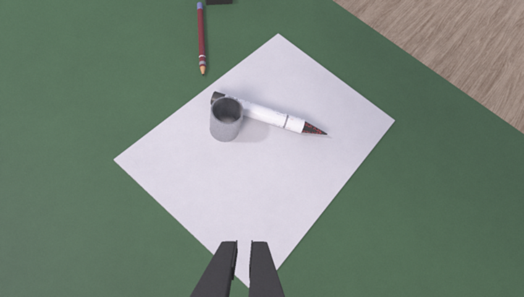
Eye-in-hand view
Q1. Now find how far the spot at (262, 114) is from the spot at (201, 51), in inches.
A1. 5

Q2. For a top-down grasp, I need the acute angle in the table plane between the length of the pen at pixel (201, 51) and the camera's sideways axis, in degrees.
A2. 83

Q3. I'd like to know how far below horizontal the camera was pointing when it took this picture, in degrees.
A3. 60

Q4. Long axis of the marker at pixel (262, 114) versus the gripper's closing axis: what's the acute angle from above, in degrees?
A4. 14

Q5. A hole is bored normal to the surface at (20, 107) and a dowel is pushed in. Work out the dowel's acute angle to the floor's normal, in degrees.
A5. 0

